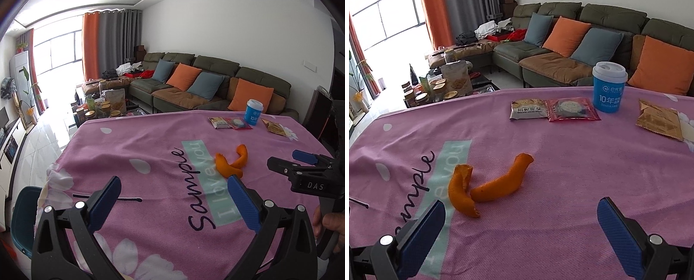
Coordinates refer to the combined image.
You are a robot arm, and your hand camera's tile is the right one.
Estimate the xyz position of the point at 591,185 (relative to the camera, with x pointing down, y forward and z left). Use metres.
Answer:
(0.050, 0.195, -0.078)

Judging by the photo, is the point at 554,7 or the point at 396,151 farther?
the point at 554,7

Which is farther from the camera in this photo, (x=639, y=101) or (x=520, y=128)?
(x=639, y=101)

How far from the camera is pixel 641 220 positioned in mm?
151

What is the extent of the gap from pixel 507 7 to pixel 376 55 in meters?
3.335

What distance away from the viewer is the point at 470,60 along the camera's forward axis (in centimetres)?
220.5

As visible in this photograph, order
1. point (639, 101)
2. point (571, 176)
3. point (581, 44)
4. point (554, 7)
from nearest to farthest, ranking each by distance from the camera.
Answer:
point (571, 176) < point (639, 101) < point (581, 44) < point (554, 7)

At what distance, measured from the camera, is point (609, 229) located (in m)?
0.087

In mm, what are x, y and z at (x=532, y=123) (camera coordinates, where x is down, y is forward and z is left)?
(-25, 288, -16)

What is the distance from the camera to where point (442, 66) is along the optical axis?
100.8cm

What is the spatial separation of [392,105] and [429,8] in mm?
1903

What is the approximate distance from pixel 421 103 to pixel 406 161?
2.842 ft

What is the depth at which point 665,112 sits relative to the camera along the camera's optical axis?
264mm

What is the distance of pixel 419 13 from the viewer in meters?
3.483

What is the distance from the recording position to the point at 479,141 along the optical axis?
27.0 centimetres

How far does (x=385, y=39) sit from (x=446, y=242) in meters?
5.237

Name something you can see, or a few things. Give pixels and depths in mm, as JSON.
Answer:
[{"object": "brown wrapper", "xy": [658, 119], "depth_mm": 248}, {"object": "blue cup", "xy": [608, 87], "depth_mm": 266}, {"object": "red packet", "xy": [573, 110], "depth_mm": 297}, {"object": "white snack packet", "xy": [529, 110], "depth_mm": 297}]

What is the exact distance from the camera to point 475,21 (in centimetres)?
306.5
